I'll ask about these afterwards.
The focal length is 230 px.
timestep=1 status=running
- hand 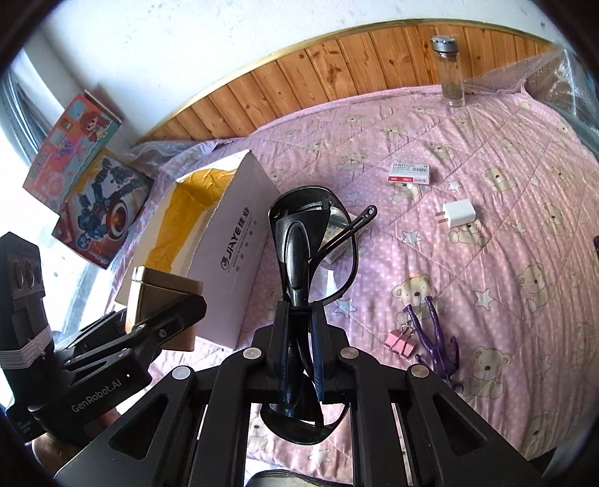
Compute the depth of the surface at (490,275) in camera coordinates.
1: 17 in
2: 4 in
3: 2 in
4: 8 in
4
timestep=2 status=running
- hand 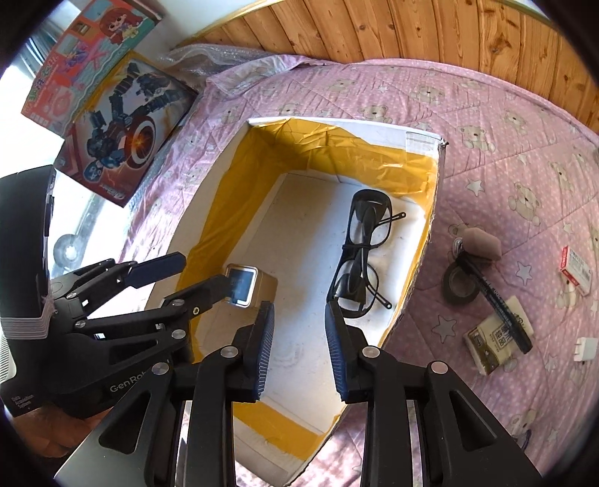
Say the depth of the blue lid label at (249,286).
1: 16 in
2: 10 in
2
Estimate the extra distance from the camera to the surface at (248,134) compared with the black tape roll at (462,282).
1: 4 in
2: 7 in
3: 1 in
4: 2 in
4
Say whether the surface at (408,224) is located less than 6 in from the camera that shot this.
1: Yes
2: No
2
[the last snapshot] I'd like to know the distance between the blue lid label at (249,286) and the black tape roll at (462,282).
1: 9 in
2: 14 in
1
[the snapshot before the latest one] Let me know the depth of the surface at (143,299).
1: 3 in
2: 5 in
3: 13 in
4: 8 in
2
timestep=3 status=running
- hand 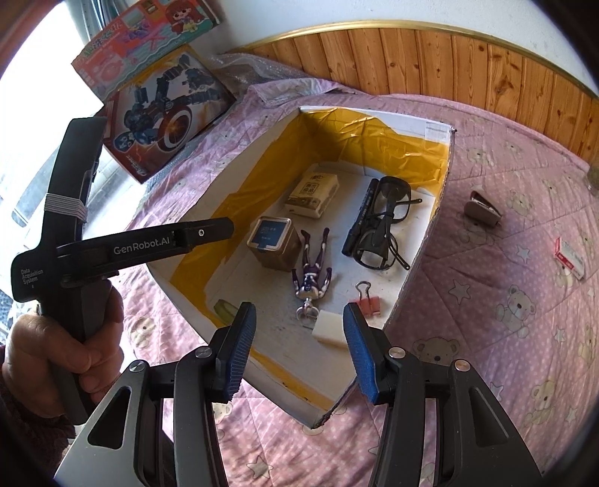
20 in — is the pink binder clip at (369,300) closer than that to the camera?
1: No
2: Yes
2
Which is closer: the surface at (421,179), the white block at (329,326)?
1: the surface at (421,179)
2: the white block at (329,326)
2
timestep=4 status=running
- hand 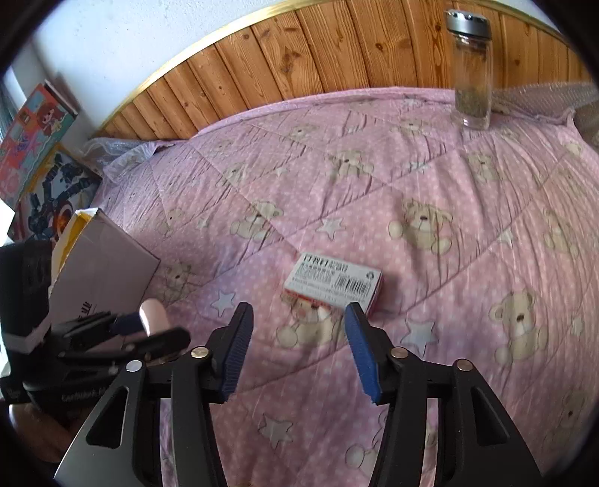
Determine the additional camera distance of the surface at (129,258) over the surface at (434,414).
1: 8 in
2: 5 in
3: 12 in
2
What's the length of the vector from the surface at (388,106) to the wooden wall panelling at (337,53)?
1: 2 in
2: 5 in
2
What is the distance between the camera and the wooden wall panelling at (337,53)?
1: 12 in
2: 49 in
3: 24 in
1
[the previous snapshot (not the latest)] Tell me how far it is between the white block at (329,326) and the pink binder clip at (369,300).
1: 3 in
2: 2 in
2
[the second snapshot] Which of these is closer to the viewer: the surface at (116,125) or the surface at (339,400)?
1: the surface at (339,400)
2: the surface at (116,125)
1
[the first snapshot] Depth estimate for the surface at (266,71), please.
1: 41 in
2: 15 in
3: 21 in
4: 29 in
3
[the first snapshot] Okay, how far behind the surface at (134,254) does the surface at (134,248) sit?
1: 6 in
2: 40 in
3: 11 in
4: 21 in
3
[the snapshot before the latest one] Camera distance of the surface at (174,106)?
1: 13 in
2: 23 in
2
